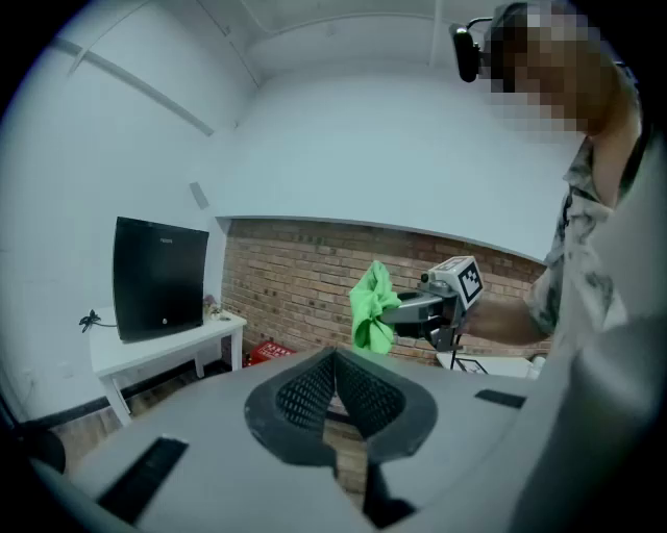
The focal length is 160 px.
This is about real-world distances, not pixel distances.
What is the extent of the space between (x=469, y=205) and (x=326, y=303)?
3.465 feet

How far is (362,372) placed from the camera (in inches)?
3.04

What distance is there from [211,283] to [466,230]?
186.1 cm

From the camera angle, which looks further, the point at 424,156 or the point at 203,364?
the point at 203,364

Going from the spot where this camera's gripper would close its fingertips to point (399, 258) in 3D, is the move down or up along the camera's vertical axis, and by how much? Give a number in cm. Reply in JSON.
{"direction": "up", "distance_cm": 10.1}

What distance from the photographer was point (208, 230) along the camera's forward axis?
3.474 ft

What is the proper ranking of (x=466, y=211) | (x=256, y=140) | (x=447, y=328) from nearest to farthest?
(x=447, y=328), (x=466, y=211), (x=256, y=140)

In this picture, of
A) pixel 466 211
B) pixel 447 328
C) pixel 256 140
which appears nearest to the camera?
pixel 447 328

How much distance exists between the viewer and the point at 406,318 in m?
0.204

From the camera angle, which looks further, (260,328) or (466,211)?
(260,328)

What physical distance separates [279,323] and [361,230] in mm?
851

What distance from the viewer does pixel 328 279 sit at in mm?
993

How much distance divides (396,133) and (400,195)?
0.459m

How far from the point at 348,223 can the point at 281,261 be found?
0.534m

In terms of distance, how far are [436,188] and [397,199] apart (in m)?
0.244

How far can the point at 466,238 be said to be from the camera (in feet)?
2.337

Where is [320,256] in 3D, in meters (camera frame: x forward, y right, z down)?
(1.011, -0.088, -0.065)

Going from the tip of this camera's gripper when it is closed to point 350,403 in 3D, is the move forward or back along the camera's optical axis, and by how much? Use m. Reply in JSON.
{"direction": "back", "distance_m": 0.025}

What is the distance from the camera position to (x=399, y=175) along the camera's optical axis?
78.9 centimetres

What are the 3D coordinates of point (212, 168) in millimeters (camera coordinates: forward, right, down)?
(952, -977, -793)

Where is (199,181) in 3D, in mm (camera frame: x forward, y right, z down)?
(886, -1013, -643)

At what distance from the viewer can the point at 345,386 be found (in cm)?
9.1

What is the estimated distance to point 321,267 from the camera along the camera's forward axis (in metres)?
1.007

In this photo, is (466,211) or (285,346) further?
(285,346)

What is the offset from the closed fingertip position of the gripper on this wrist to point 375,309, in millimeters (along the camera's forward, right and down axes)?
(98, 49, 6)

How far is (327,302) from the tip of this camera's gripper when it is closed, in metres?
0.898

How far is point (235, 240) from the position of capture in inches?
46.81
